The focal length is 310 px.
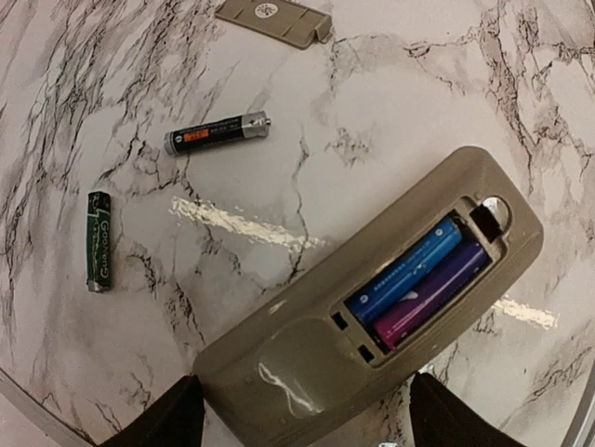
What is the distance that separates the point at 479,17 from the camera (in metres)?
0.122

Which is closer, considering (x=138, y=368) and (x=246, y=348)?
(x=246, y=348)

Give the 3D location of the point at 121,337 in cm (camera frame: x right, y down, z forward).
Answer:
(-7.8, 4.6, 11.4)

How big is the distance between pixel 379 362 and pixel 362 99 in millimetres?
98

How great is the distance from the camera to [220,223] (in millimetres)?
117

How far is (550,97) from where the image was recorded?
11.4 centimetres

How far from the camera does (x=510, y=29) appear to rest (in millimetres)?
120

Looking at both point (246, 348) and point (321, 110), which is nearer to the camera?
point (246, 348)

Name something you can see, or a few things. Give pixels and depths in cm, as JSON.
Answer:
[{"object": "marble table", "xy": [400, 103], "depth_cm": 11.8}, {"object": "beige plastic remote control", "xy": [297, 340], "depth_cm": 8.6}]

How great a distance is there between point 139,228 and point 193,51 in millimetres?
87

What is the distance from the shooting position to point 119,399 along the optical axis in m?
0.111

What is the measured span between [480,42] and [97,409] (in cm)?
25.8

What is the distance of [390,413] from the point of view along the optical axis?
104 millimetres

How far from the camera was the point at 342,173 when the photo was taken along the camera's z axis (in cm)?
11.6

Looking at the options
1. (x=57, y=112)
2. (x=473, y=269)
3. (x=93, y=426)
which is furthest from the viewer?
(x=57, y=112)

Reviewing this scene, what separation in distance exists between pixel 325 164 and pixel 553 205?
0.103 meters

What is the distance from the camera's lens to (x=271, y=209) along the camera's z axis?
0.381 ft

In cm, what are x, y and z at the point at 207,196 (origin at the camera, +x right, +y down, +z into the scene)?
(-3.7, -1.3, 11.9)
